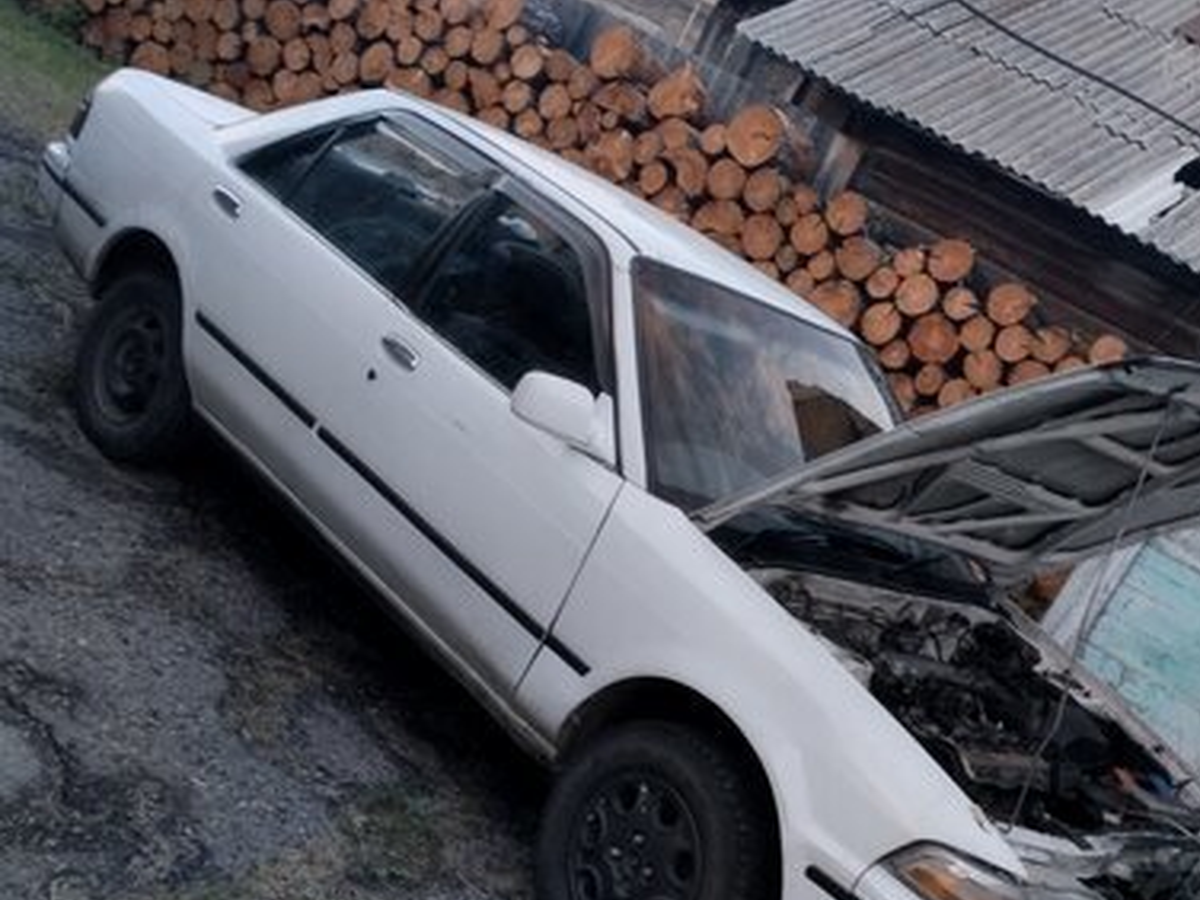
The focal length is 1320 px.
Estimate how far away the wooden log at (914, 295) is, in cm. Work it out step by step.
Edges: (894, 295), (939, 295)
Actual size ~ 25.4 cm
Size in pixels = 939 - 894 = 45 px
Distance from the camera = focal length * actual size / size in pixels = 1320 * 25.4 / 45 = 745.1 cm
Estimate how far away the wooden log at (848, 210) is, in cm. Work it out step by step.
Edges: (845, 190), (845, 236)
Actual size ~ 27.1 cm
Size in pixels = 236 - 190 = 46 px
Distance from the camera = focal length * actual size / size in pixels = 1320 * 27.1 / 46 = 777.7 cm
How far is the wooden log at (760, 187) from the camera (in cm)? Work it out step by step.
Edges: (762, 167), (762, 212)
Actual size ~ 26.6 cm
Size in pixels = 212 - 167 = 45 px
Distance from the camera = focal length * actual size / size in pixels = 1320 * 26.6 / 45 = 780.3 cm
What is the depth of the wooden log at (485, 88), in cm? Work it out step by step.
Edges: (480, 67), (480, 110)
Actual size ~ 29.4 cm
Size in pixels = 110 - 67 = 43 px
Distance from the camera = focal length * actual size / size in pixels = 1320 * 29.4 / 43 = 902.5 cm
